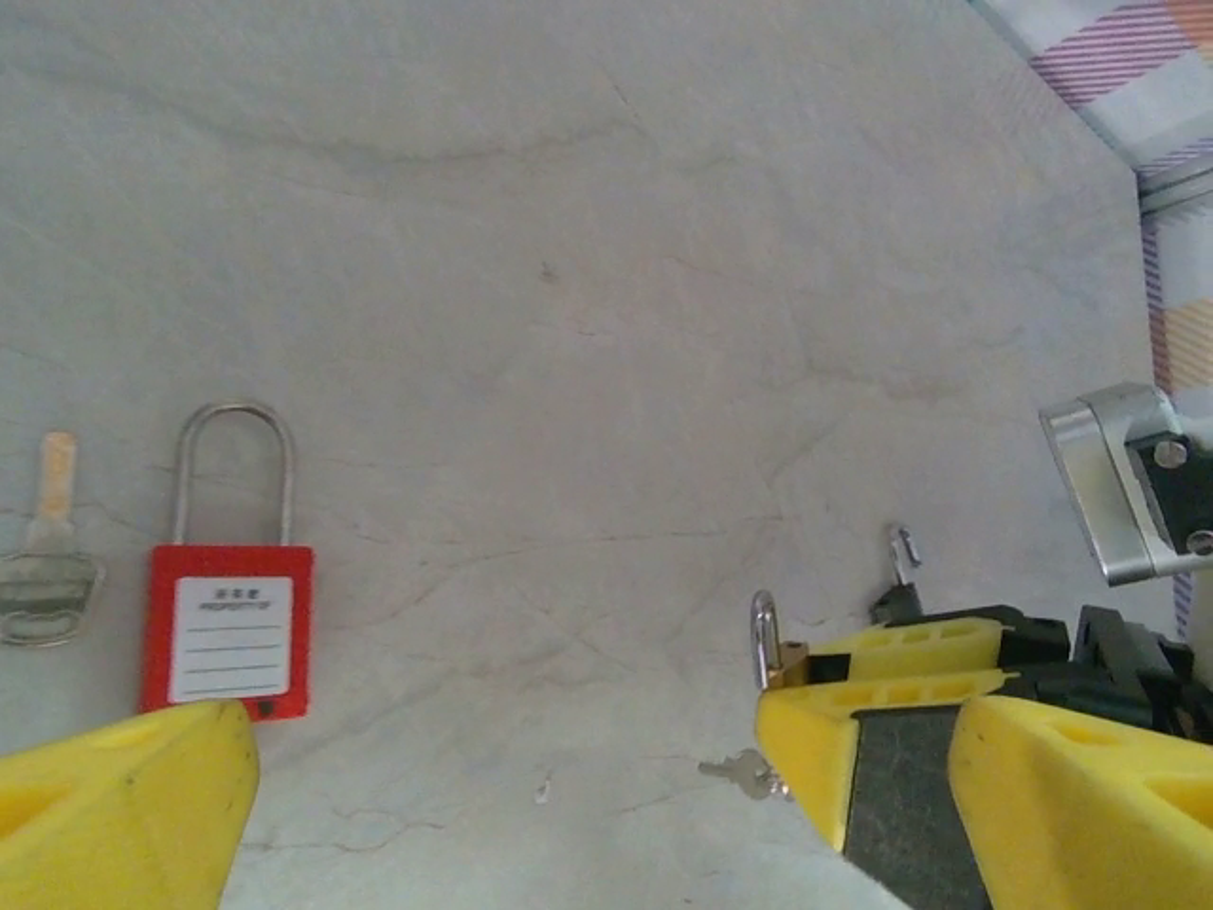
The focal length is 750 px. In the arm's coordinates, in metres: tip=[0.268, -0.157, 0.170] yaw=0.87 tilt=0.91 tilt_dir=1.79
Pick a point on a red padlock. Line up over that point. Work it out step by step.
Red padlock: at (222, 636)
Going straight down, the gripper lands at: (293, 684)
Error right in the picture ≈ -0.019 m
Error up in the picture ≈ 0.013 m
Picture right, in the arm's axes = (cos(yaw), sin(yaw)) = (cos(0.87), sin(0.87)) = (0.645, 0.764)
Picture up, in the arm's axes = (-sin(yaw), cos(yaw)) = (-0.764, 0.645)
Move = error right × picture right + error up × picture up = -0.019 × (0.645, 0.764) + 0.013 × (-0.764, 0.645) = (-0.022, -0.006) m
Target = tip + move = (0.268, -0.157) + (-0.022, -0.006) = (0.246, -0.163) m
Distance to move = √((-0.022)² + (-0.006)²) = 0.023 m
Lined up before moving (within 0.02 m)? 0.023 ≥ 0.02, so no
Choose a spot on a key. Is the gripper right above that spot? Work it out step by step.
Key: at (48, 550)
Going straight down, the gripper lands at: (293, 684)
Error right in the picture ≈ -0.057 m
Error up in the picture ≈ 0.035 m
Picture right, in the arm's axes = (cos(yaw), sin(yaw)) = (cos(0.87), sin(0.87)) = (0.645, 0.764)
Picture up, in the arm's axes = (-sin(yaw), cos(yaw)) = (-0.764, 0.645)
Move = error right × picture right + error up × picture up = -0.057 × (0.645, 0.764) + 0.035 × (-0.764, 0.645) = (-0.064, -0.021) m
Target = tip + move = (0.268, -0.157) + (-0.064, -0.021) = (0.204, -0.178) m
Distance to move = √((-0.064)² + (-0.021)²) = 0.067 m
Lined up (within 0.02 m)? 0.067 ≥ 0.02, so no
